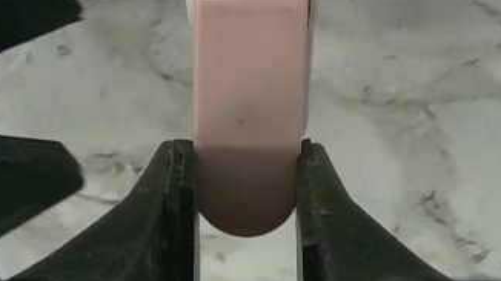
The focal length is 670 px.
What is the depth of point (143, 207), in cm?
10.3
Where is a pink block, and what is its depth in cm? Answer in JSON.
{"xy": [251, 51], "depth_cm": 13.0}
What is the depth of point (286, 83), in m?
0.132
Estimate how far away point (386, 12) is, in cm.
21.1
